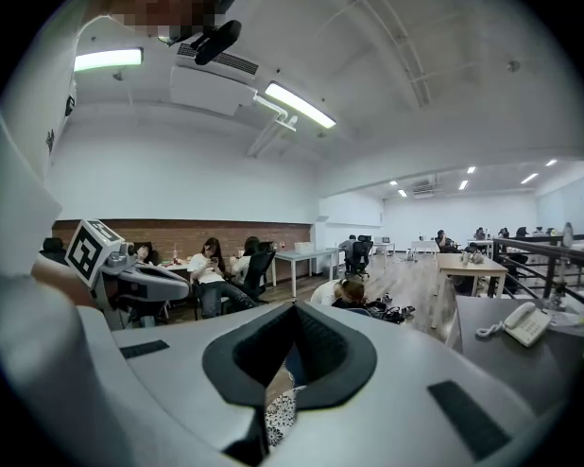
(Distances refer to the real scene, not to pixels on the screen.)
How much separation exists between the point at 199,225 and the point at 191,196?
1.727 feet

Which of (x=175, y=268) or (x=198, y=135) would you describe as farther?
(x=198, y=135)

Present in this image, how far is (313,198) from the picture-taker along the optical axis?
3722 mm

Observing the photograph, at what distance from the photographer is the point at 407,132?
1.850 m

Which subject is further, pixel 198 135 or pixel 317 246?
pixel 317 246

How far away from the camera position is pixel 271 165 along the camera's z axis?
2.983 m

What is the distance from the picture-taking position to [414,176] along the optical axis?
2.008 m

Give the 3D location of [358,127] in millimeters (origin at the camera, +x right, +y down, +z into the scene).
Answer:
(1429, -2294, 2483)

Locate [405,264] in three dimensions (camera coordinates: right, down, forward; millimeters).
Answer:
(3982, 1089, 4163)

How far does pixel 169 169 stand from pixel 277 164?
2.164 meters

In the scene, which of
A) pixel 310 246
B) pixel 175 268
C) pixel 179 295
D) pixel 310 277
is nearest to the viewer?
pixel 179 295

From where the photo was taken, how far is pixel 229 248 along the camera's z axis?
2586 mm

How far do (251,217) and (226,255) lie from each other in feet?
2.879

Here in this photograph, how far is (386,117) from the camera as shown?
2071mm

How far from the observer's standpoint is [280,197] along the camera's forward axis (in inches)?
123.14

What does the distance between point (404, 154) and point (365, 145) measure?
88.0cm

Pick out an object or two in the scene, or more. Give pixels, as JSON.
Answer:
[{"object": "cushion", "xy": [277, 413]}]

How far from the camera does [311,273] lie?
3.835 meters
